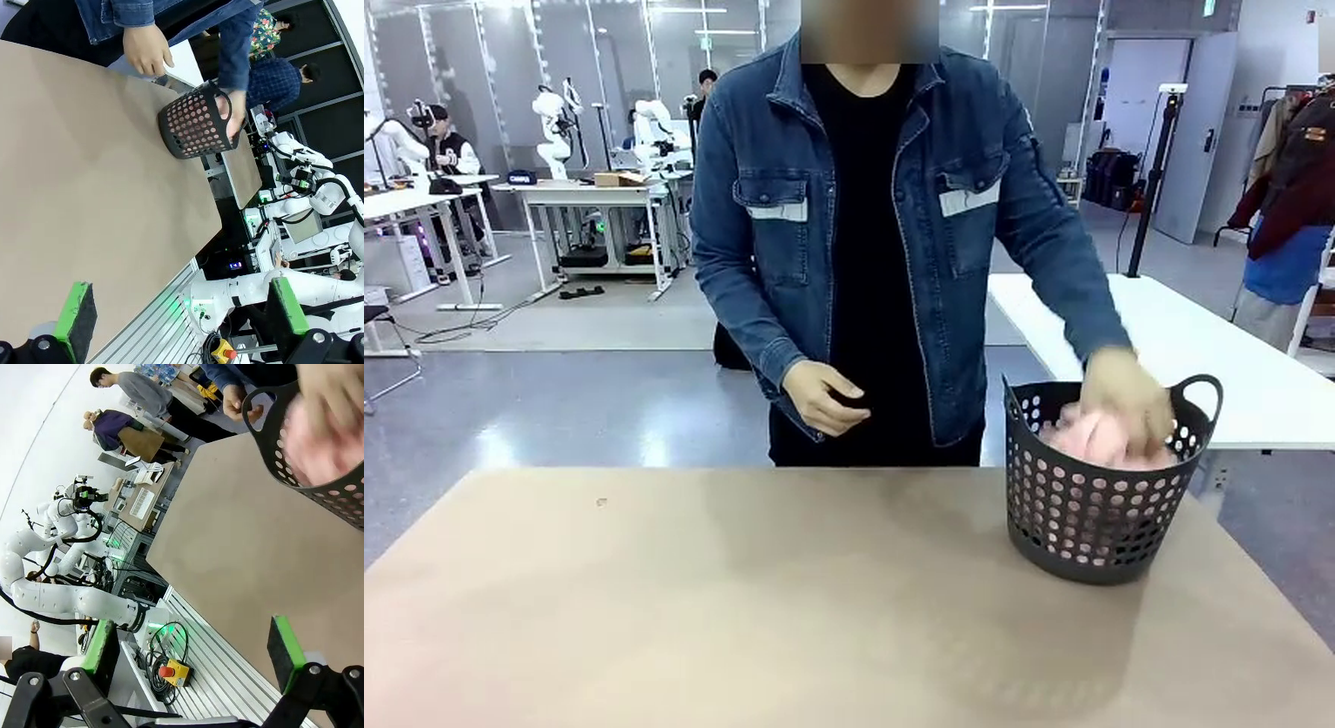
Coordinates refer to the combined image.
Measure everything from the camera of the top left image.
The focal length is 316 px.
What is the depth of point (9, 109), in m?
0.465
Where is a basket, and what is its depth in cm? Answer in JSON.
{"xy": [196, 122], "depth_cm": 92.3}
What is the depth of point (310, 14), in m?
3.743
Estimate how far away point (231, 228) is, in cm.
221.7
